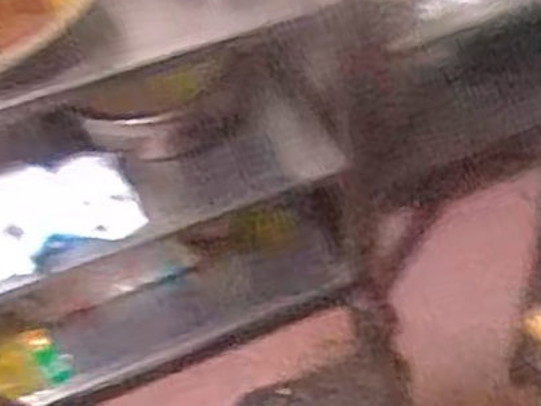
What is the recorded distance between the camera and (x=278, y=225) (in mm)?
1474

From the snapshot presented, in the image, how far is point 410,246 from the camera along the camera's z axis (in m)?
1.649

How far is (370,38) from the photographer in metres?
1.159

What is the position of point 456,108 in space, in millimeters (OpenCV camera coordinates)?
(286, -145, 1423)

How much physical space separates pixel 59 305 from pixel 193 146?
42.1 centimetres

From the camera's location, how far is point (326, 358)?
5.409 feet

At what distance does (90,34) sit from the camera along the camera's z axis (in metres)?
1.028

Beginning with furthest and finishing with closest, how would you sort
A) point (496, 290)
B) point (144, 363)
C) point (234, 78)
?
1. point (496, 290)
2. point (144, 363)
3. point (234, 78)

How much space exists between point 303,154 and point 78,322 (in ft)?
1.687

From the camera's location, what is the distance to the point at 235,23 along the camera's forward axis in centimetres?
102.4

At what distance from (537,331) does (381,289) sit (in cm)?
64.7

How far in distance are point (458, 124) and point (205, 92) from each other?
1.655ft

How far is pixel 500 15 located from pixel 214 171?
0.450m

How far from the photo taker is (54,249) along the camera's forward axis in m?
1.237

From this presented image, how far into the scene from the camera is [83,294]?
1.522 metres

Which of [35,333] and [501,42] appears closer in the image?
[501,42]

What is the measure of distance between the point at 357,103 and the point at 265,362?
555mm

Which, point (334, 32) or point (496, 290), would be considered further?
point (496, 290)

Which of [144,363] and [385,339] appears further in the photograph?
[385,339]

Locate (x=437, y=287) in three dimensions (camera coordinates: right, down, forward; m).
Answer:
(0.296, 0.151, 1.656)

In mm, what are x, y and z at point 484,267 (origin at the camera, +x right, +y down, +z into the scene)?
(381, 116, 1653)

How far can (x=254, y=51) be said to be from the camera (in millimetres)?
1050

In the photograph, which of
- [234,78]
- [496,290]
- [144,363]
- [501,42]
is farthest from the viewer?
[496,290]
